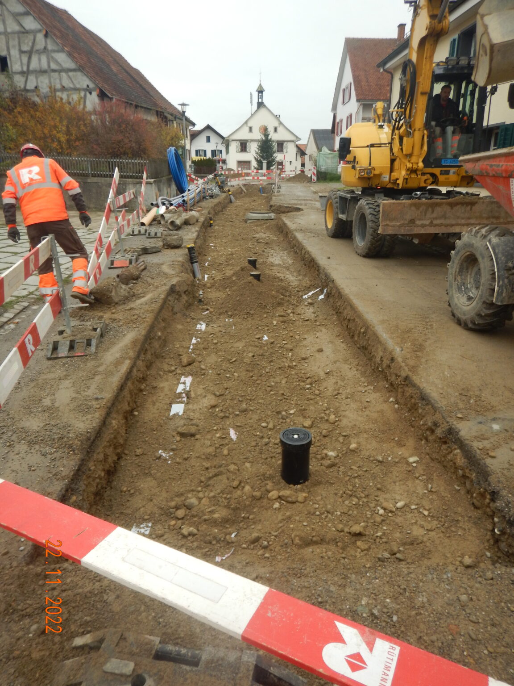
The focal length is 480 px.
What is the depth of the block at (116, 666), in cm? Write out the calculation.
Endpoints: (104, 665), (133, 670)
Actual size ~ 9.4 cm
Size in pixels = sqrt((133 - 104)**2 + (670 - 665)**2) = 29 px
Depth = focal length * actual size / size in pixels = 480 * 9.4 / 29 = 155.6 cm
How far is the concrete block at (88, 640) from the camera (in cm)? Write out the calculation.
Endpoints: (71, 644), (105, 636)
Actual size ~ 12.0 cm
Size in pixels = sqrt((105 - 71)**2 + (644 - 636)**2) = 35 px
Depth = focal length * actual size / size in pixels = 480 * 12.0 / 35 = 164.6 cm
